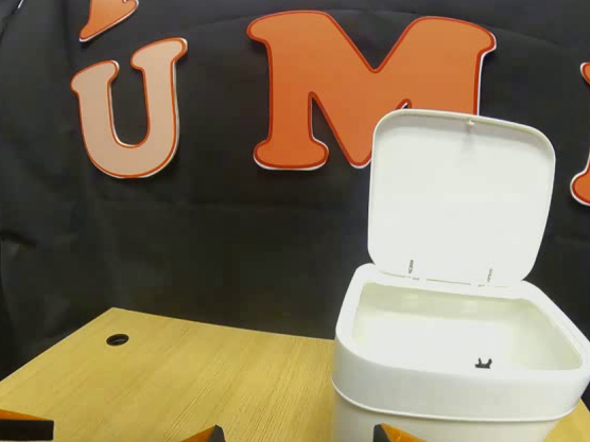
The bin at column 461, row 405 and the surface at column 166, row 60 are 67 centimeters apart.
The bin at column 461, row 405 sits 16 centimeters from the camera.
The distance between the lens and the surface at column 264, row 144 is 53 centimeters.
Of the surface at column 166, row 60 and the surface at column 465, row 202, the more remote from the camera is the surface at column 166, row 60.
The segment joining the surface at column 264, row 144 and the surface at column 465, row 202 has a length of 32 centimeters.
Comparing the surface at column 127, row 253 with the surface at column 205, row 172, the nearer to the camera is the surface at column 205, row 172.
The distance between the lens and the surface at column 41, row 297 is 67 centimeters.
